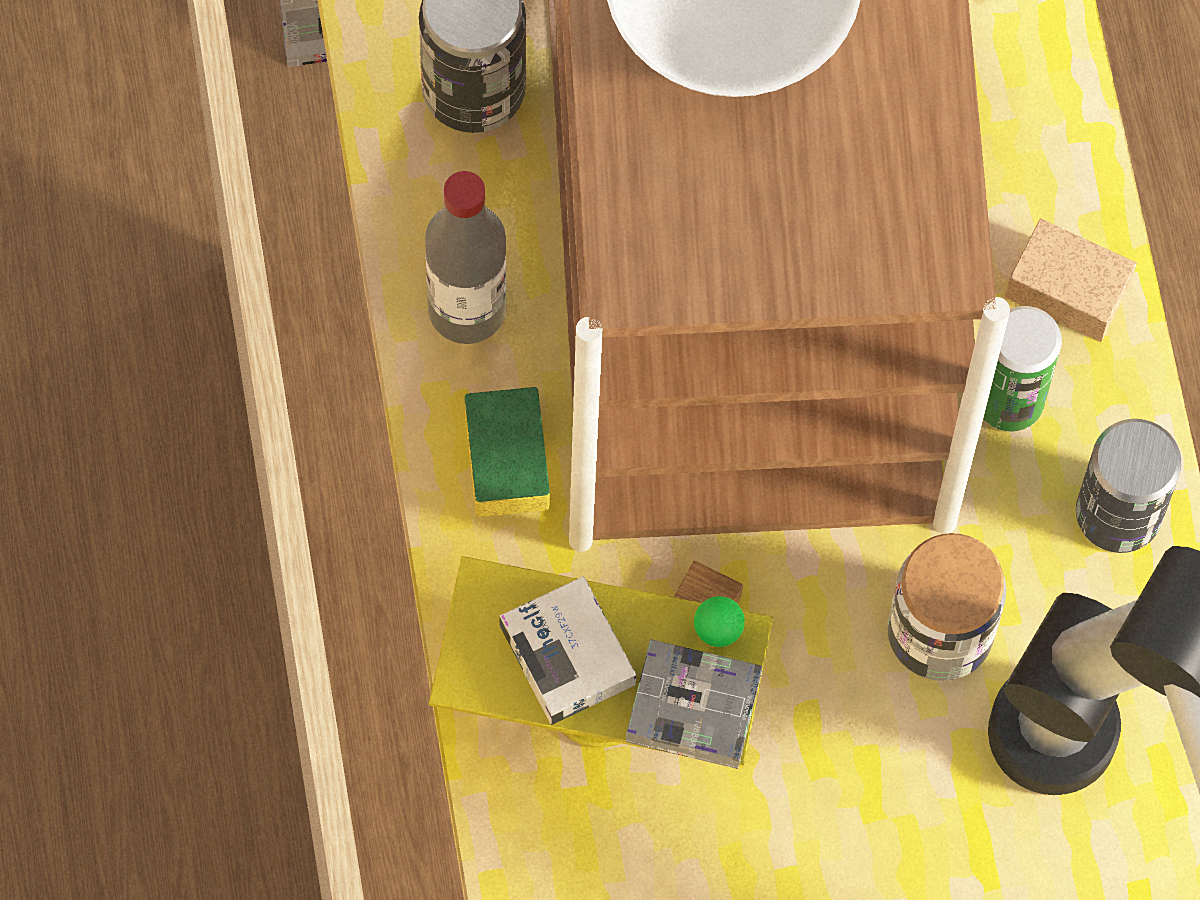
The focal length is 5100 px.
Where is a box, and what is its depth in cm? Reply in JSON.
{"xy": [694, 704], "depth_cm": 367.6}
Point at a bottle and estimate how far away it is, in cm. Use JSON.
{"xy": [466, 263], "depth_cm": 375.3}
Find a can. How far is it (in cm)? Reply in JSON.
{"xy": [1023, 369], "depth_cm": 375.3}
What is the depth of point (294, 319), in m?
4.857
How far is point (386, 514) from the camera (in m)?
4.791
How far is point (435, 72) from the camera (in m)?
3.869
